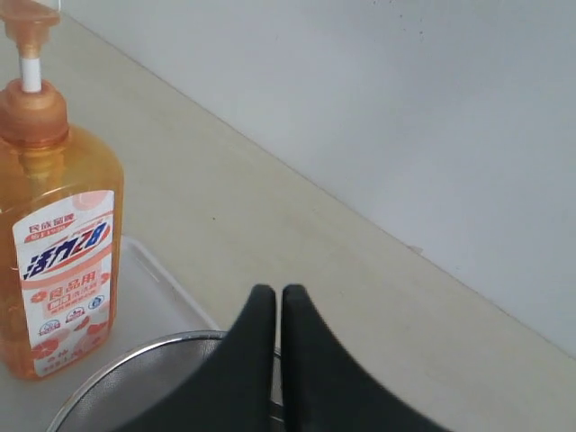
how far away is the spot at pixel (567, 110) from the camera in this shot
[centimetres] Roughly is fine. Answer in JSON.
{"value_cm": 46}

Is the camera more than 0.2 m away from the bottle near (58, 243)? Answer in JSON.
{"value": true}

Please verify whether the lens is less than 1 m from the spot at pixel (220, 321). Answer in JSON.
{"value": true}

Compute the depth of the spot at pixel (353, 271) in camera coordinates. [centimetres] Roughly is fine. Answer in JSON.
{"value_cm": 58}

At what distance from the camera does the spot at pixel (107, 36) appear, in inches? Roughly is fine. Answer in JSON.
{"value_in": 35}

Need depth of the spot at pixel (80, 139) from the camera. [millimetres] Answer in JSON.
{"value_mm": 285}

